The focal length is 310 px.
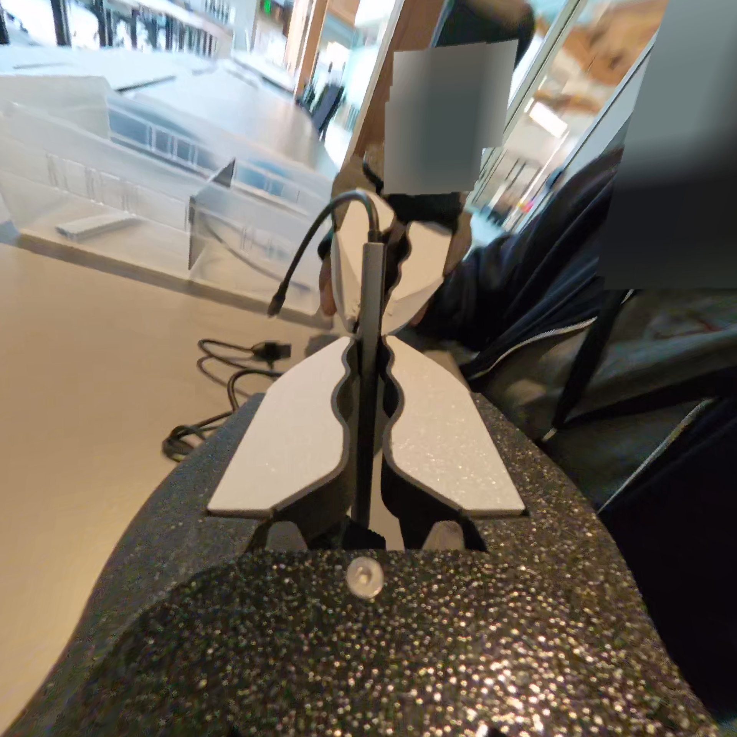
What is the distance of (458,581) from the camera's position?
0.159 ft

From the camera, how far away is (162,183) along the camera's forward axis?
0.249 meters

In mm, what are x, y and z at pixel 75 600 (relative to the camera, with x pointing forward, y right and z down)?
(132, -124, 99)

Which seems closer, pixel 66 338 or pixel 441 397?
pixel 441 397

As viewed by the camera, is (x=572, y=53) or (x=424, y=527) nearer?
(x=424, y=527)

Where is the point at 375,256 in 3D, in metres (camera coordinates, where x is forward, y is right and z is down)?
(0.121, 0.003, -0.044)

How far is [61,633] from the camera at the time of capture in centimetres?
12.4

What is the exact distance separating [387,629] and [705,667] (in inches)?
12.41

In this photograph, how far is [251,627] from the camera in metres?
0.044

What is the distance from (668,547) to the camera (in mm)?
212

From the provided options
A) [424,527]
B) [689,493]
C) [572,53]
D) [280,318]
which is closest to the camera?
[424,527]

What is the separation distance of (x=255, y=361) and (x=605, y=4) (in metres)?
4.779

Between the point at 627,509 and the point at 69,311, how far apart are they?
43.9cm

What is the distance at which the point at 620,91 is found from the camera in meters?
1.721

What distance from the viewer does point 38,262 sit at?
0.252 m

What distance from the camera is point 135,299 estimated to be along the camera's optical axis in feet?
0.875

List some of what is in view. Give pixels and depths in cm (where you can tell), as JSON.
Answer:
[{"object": "loose black cable", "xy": [235, 379]}, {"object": "slim grey hub", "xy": [372, 303], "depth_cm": 12.4}]

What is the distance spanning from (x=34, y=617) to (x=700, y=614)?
0.364 metres
